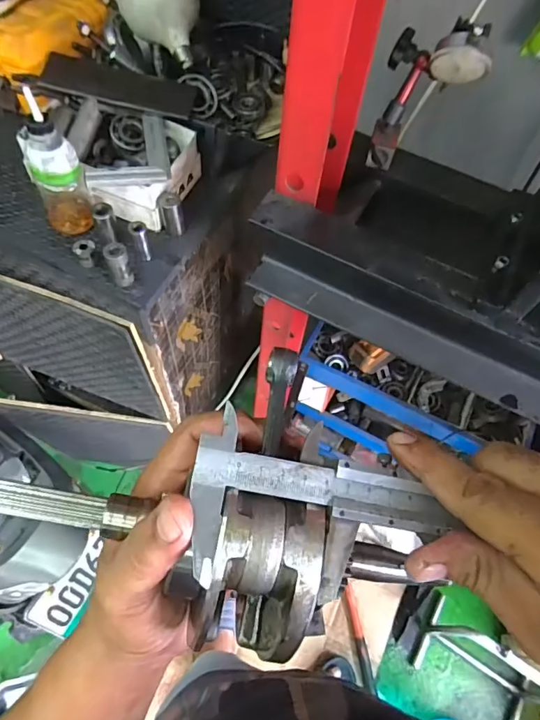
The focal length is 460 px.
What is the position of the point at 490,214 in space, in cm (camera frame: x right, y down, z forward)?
(24.4, -16.1, 51.0)

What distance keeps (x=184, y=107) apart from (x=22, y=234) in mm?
293

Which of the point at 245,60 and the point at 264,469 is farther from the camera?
the point at 245,60

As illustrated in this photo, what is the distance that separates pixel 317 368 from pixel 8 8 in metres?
0.795

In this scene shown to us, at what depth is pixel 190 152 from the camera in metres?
0.663

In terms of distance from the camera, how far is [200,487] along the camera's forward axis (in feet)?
0.636

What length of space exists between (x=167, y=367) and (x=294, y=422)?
26.90 inches

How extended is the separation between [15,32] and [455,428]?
0.986m

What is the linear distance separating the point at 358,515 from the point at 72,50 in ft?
2.610

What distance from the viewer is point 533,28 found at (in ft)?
2.053

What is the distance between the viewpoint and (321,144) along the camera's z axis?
0.449 m

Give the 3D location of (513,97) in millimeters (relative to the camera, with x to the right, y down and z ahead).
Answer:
(368, -397, 698)

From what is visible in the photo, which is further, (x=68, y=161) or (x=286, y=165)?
(x=68, y=161)

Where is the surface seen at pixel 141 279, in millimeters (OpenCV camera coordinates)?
(-172, -108, 618)

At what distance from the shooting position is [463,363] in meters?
0.556

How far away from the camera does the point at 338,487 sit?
205 millimetres

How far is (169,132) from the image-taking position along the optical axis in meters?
0.662

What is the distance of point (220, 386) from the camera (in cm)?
117.0

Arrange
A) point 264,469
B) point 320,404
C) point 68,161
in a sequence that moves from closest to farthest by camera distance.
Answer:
point 264,469
point 68,161
point 320,404

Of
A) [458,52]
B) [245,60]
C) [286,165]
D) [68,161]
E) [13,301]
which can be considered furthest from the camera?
[245,60]

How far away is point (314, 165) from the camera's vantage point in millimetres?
474

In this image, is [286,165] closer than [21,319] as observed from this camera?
Yes

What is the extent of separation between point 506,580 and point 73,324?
0.632 m
